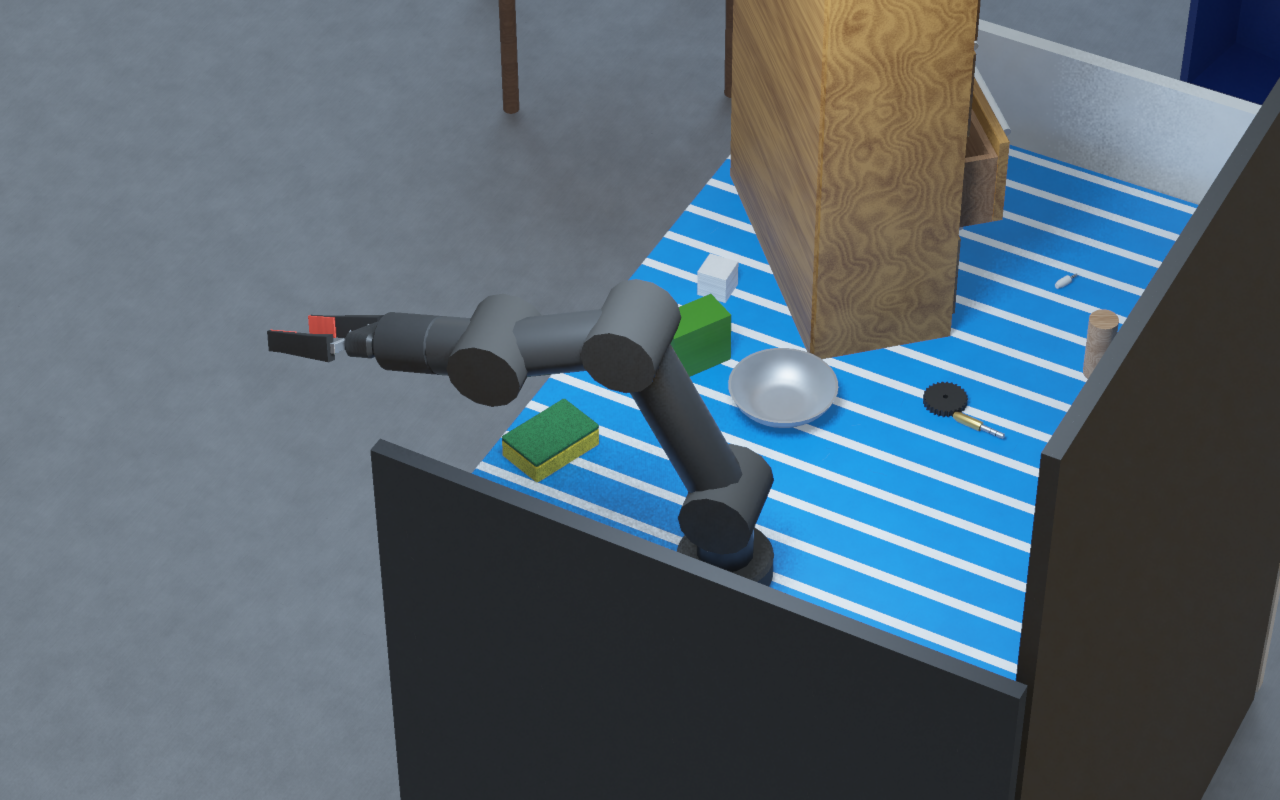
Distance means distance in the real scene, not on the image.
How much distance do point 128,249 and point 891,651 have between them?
2.353 metres

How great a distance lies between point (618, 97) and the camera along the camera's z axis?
5.575 m

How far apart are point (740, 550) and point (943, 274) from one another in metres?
0.480

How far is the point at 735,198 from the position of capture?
4066 mm

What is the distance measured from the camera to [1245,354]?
3.683m

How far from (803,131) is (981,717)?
0.770 metres

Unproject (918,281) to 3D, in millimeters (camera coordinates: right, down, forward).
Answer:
(325, -138, 3804)

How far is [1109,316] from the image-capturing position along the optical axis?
12.391ft

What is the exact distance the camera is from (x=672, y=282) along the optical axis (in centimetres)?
395.1

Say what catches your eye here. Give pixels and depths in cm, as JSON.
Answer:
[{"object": "cube", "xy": [717, 277], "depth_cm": 390.1}, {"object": "sponge", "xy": [550, 440], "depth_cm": 370.7}]

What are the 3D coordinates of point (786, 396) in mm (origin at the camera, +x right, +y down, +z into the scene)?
(171, -4, 3798)

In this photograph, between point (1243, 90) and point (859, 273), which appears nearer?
point (859, 273)

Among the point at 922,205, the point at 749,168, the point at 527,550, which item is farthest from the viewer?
the point at 749,168

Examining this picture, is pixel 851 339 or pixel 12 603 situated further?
pixel 12 603

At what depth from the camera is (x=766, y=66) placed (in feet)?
12.485

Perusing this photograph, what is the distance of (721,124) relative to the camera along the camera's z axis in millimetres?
5520

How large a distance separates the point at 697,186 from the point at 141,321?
945 mm

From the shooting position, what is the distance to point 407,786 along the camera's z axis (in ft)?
12.628
